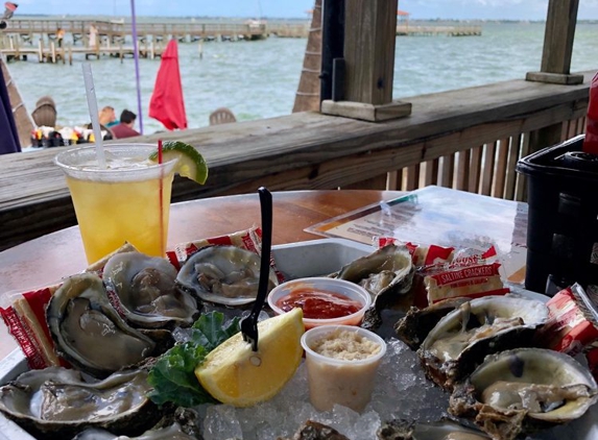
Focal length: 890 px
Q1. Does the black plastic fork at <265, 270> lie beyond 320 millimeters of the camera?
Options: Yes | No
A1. Yes

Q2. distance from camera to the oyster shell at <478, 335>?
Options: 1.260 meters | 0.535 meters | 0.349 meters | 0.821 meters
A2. 0.535 meters

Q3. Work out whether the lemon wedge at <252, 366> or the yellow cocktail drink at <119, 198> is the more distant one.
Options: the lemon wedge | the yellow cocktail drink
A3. the yellow cocktail drink

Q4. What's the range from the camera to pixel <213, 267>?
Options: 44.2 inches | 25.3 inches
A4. 25.3 inches

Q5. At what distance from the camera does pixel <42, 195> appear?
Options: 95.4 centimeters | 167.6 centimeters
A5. 95.4 centimeters

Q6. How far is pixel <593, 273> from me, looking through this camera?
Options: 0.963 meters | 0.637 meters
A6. 0.637 meters

